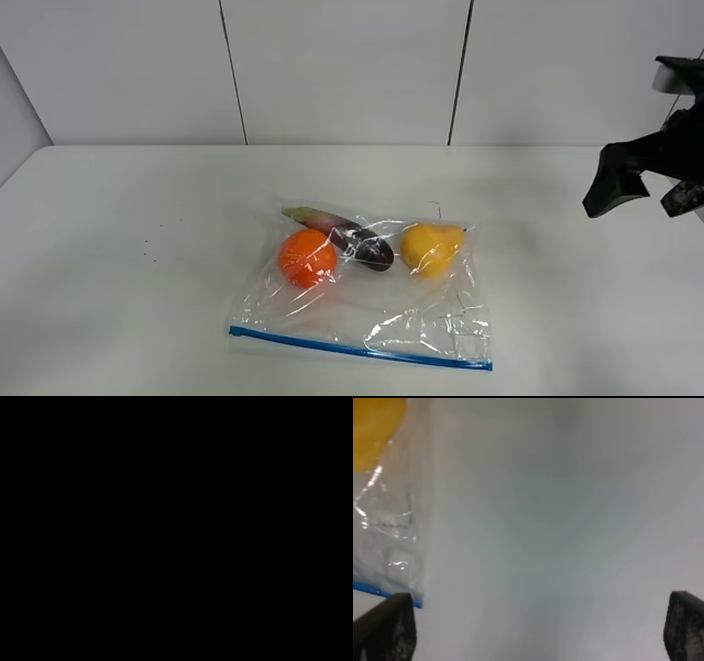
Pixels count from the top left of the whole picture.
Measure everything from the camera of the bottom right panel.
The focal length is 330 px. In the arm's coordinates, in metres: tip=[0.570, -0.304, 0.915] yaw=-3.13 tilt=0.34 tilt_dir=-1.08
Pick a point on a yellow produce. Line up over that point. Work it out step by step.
Yellow produce: pixel (372, 428)
Where the gripper would land: (565, 546)
Offset right in the picture ≈ -0.191 m
Offset up in the picture ≈ 0.115 m
Picture right, in the arm's axes = (cos(yaw), sin(yaw)) = (cos(-3.13), sin(-3.13)) = (-1.000, -0.012)
Picture up, in the arm's axes = (-sin(yaw), cos(yaw)) = (0.012, -1.000)
Move = offset right × picture right + offset up × picture up = -0.191 × (-1.000, -0.012) + 0.115 × (0.012, -1.000) = (0.192, -0.113) m
Target = tip + move = (0.570, -0.304) + (0.192, -0.113) = (0.762, -0.417) m
Length of the move = √(0.192² + (-0.113)²) = 0.223 m
Already lined up (within 0.02 m)? 0.223 ≥ 0.02, so no
